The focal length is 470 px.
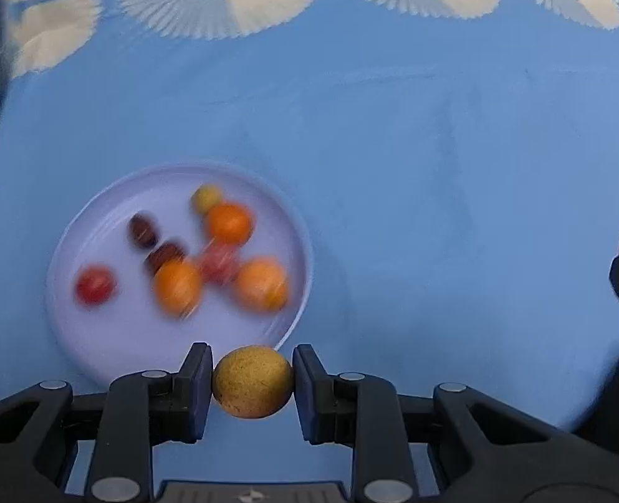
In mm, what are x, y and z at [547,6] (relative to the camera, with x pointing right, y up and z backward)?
(398, 388, -604)

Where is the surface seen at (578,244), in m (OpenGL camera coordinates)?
(0.258, 0.005, -0.388)

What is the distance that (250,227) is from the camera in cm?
35.6

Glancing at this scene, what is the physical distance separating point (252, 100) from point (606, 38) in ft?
1.94

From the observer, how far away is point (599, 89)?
510mm

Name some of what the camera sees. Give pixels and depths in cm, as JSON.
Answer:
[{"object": "pale round plate", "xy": [82, 331], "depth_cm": 30.9}, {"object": "small yellow-brown fruit", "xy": [252, 381], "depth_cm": 12.9}]

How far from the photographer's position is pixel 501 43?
0.54 m

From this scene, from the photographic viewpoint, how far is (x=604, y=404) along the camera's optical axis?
314 mm

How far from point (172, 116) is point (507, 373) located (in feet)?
1.28

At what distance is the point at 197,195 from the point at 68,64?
11.66 inches

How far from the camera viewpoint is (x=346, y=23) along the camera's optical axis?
0.54 m

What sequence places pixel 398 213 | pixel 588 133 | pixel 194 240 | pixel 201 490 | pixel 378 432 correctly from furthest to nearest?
pixel 588 133
pixel 398 213
pixel 194 240
pixel 378 432
pixel 201 490

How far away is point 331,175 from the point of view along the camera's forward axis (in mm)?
413

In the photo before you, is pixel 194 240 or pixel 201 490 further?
pixel 194 240

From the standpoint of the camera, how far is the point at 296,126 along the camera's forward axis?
443 millimetres

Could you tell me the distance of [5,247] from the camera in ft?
1.12

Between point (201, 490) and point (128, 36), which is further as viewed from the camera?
point (128, 36)

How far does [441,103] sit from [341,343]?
0.29 m
